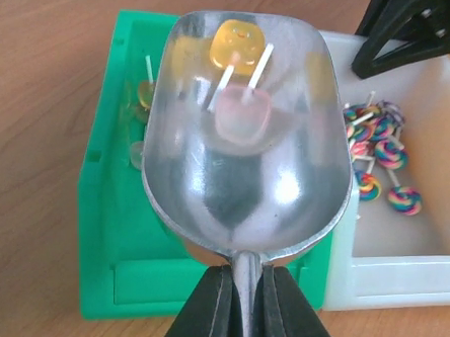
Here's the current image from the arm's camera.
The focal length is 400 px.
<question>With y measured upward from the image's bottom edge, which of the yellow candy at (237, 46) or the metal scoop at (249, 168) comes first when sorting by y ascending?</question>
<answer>the metal scoop</answer>
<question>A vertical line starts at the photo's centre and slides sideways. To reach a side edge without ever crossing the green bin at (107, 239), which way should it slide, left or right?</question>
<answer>right</answer>
